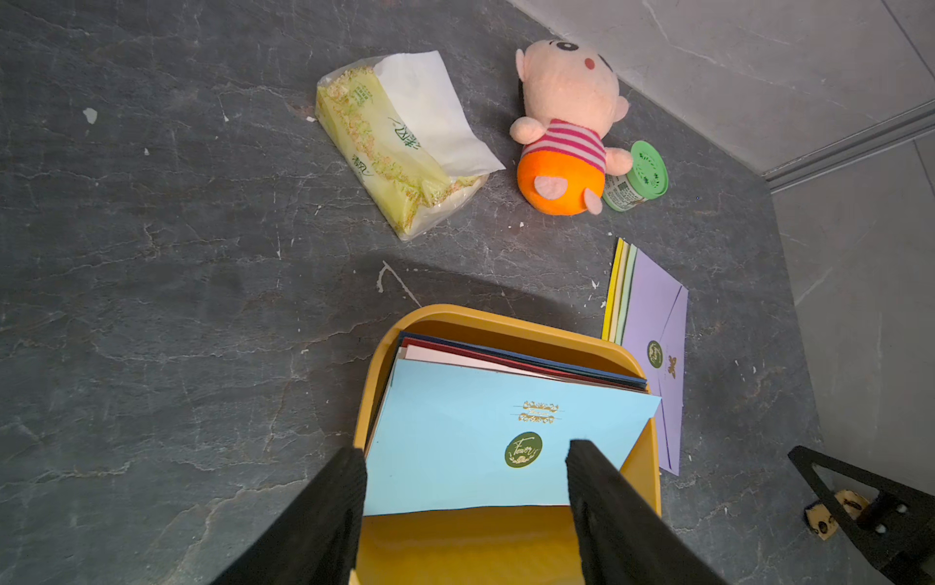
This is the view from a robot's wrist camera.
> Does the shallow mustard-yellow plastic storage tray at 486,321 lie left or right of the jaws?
Right, judging by the image.
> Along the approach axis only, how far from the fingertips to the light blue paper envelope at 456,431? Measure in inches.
Approx. 3.4 in.
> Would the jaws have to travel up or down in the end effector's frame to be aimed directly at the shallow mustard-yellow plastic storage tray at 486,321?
Shift down.
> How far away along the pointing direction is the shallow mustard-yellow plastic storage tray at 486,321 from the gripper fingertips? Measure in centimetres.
Around 12.8 cm to go.
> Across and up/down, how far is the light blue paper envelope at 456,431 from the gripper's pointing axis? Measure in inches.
Move 0.3 in left and 3.6 in down.
